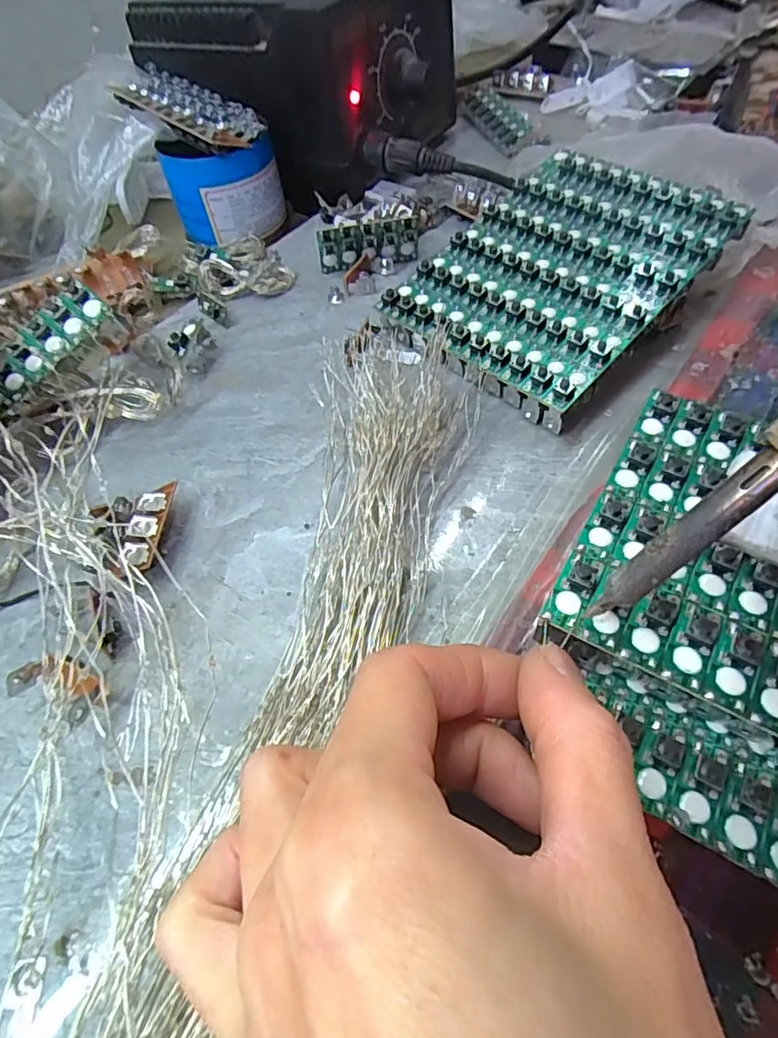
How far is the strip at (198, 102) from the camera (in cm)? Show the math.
Edges: (113, 85), (249, 147)
Real span ~ 7.3 cm
Apparent span = sqrt((249 - 113)**2 + (147 - 85)**2) = 149 px
Focal length ~ 570 px
Depth = focal length * real span / apparent span = 570 * 7.3 / 149 = 27.9 cm
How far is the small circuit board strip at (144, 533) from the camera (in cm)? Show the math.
Edges: (171, 482), (142, 572)
Real span ~ 3.0 cm
Apparent span = sqrt((171 - 142)**2 + (572 - 482)**2) = 95 px
Depth = focal length * real span / apparent span = 570 * 3.0 / 95 = 18.0 cm
